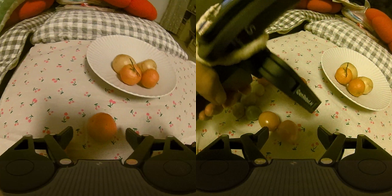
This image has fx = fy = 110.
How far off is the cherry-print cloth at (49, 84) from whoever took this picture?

around 22.1 centimetres

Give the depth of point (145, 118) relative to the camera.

around 19.6 centimetres

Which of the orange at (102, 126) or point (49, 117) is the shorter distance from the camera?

the orange at (102, 126)

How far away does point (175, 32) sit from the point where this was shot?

around 154.8 centimetres

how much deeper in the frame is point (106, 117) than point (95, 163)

around 8.0 centimetres

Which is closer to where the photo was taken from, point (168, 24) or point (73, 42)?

point (73, 42)

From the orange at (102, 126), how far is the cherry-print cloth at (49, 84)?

around 15.4 centimetres

